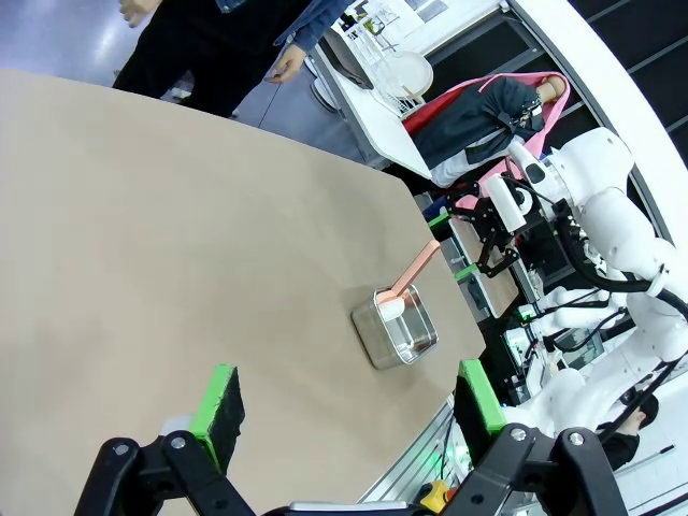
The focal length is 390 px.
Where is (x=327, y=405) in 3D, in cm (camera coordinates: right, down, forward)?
(-2.0, 17.9, 47.2)

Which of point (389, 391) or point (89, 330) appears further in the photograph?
point (389, 391)

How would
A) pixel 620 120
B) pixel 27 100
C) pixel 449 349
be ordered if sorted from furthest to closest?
pixel 620 120
pixel 449 349
pixel 27 100

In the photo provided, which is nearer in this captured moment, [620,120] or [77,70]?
[77,70]

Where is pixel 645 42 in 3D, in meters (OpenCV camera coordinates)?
(3.579, -2.623, 3.043)

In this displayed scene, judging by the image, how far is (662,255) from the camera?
0.438 meters

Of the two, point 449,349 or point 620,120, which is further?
point 620,120

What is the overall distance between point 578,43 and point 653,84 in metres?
1.045

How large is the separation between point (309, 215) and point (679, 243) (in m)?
4.551

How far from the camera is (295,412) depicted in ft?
1.398

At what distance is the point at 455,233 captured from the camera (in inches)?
81.39

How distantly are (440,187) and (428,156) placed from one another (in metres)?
0.231

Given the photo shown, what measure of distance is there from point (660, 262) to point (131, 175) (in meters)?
0.715

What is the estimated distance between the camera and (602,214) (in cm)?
47.6

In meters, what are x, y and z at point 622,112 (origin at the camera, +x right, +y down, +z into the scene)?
(3.202, -1.736, 3.414)

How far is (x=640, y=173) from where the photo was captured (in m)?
3.387

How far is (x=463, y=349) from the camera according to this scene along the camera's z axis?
3.144 ft

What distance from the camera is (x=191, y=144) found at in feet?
1.641

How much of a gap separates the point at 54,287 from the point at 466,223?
2328 millimetres

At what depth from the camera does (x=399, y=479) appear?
737 mm

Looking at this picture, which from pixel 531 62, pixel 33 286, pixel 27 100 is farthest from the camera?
pixel 531 62

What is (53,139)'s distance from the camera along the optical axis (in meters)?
0.317

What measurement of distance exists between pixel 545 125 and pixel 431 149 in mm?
637
